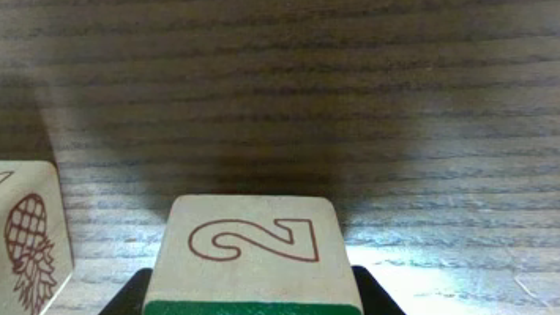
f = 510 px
<question>How far is pixel column 216, row 128 to pixel column 559, row 40 (inches)?</question>
<answer>2.6</answer>
<question>Not the pixel distance, the real one: how far is pixel column 450, row 197 from pixel column 270, row 106 (inches)?</question>
<answer>1.6</answer>
<question>Work out how far pixel column 450, row 197 is from the camera's viewpoint. Report lengths in inches.</question>
<answer>4.2</answer>
<question>If I'm looking through this camera, how far away is pixel column 216, row 128 (inches)?</question>
<answer>4.0</answer>
